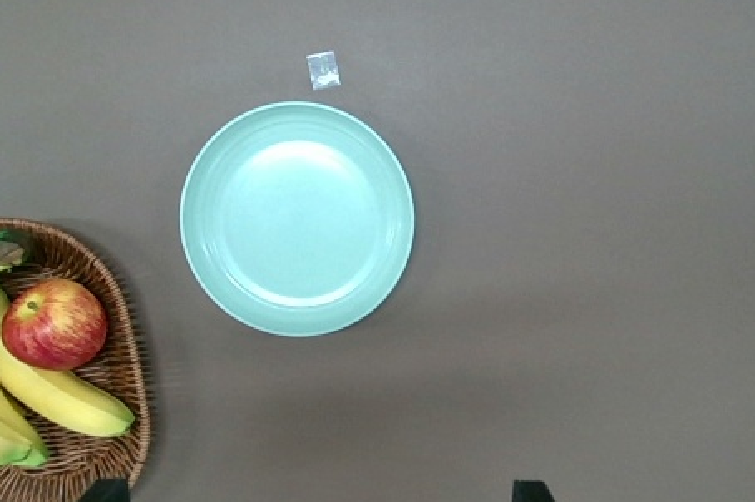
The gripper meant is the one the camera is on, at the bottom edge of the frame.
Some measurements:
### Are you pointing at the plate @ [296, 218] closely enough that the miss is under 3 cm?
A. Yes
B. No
B

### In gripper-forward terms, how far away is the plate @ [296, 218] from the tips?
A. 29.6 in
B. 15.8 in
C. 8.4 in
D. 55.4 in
B

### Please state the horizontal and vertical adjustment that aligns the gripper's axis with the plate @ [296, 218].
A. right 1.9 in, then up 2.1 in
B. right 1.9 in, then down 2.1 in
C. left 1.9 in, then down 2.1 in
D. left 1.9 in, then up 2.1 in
D

